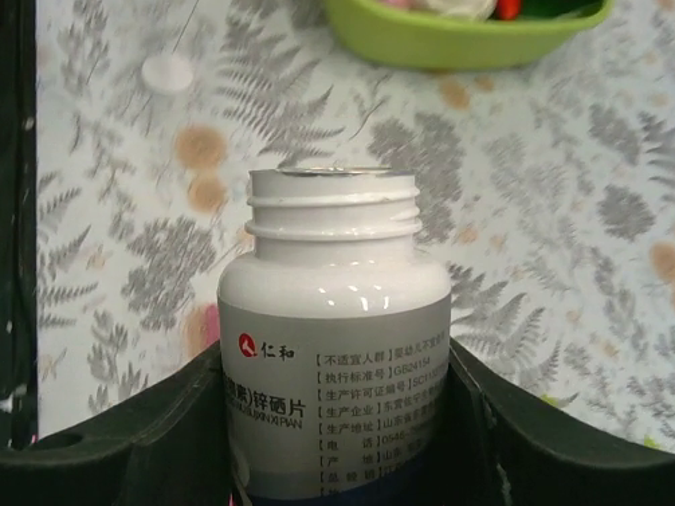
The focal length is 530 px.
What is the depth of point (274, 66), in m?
0.449
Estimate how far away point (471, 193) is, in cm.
45.4
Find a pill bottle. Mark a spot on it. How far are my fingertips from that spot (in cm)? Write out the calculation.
Where the fingertips would meet: at (339, 345), depth: about 14.9 cm
Pill bottle: at (336, 310), depth: about 9.2 cm
Forward = object depth - fingertip depth = 9.2 - 14.9 = -5.7 cm
Right of the fingertips: about 0.0 cm
Down from the fingertips: about -1.3 cm
Total distance = sqrt(forward^2 + right^2 + down^2) = sqrt((-5.7)^2 + 0.0^2 + (-1.3)^2) = 5.8 cm
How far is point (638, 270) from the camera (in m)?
0.471
